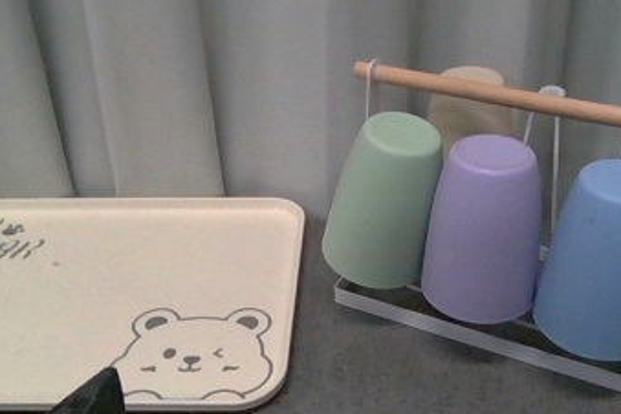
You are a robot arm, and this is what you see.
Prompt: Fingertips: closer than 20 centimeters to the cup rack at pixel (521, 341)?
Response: no

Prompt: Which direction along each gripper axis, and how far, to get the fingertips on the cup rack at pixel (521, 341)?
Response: right by 11.2 centimeters, down by 25.9 centimeters, forward by 32.7 centimeters

